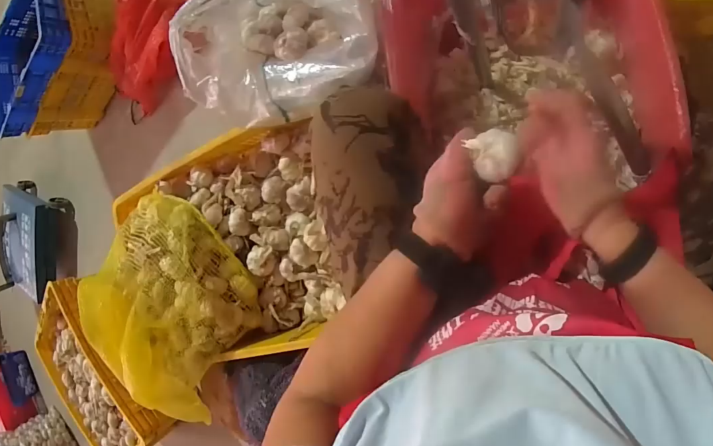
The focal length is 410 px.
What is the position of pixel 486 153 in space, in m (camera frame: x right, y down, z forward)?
(0.111, -0.063, 0.347)

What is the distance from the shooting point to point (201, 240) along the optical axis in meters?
0.658

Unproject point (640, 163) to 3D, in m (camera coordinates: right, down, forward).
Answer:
(0.460, -0.118, 0.564)

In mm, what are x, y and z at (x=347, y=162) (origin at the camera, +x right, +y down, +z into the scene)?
(-9, -57, 388)

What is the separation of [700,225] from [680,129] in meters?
0.175

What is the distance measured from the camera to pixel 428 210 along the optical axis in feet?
1.176

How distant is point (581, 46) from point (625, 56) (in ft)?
0.262

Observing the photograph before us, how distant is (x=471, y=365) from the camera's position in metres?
0.213

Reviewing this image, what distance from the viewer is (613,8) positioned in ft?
1.793

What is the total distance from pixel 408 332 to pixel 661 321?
9.02 inches

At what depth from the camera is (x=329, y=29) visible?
0.537m

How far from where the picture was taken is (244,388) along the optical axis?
679mm

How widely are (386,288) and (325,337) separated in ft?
0.224

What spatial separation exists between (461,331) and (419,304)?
0.168 feet

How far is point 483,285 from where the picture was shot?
38.9 cm

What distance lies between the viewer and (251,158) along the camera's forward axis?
715 millimetres

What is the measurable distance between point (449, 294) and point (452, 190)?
9.9 centimetres

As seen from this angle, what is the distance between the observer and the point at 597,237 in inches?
11.88
